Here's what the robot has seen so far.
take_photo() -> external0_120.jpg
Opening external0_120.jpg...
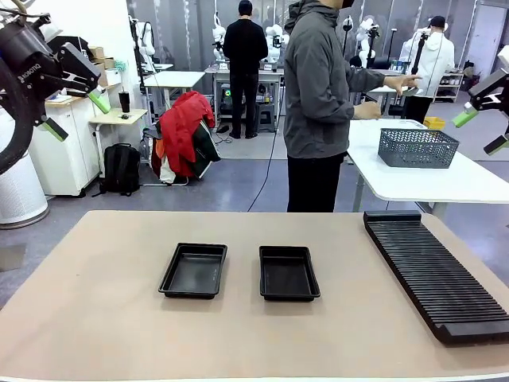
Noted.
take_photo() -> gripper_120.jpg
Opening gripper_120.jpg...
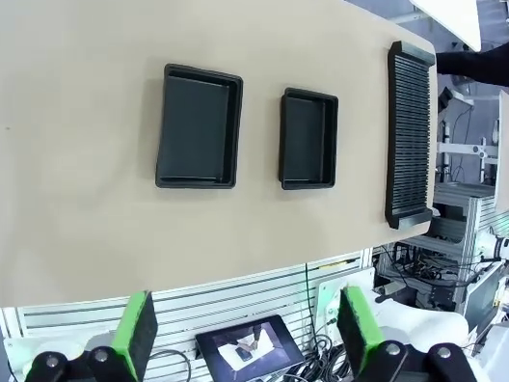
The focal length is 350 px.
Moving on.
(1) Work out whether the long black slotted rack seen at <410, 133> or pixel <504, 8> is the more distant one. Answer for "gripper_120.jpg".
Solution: Pixel <504, 8>.
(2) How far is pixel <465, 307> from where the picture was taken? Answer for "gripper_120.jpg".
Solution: 62.3 in.
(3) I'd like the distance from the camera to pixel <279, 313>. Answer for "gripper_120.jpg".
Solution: 35.5 in.
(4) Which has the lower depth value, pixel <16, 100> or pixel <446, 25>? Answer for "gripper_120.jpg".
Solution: Pixel <16, 100>.
